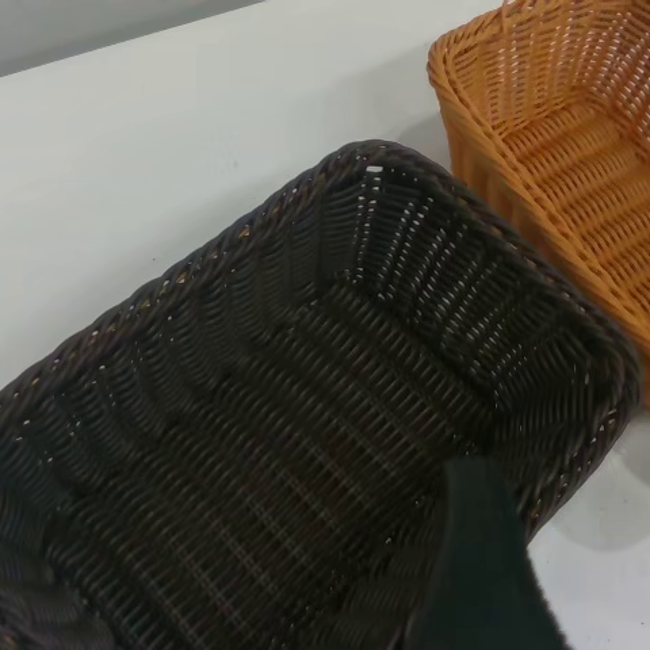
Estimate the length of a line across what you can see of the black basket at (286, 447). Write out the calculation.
Actual size ≈ 19.6 cm
Opposite edges: (150, 281), (405, 622)
Size in the image = √((405 - 150)² + (622 - 281)²) = 426 px
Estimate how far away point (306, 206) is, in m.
0.442
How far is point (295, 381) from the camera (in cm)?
48.4
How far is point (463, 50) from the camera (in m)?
0.543
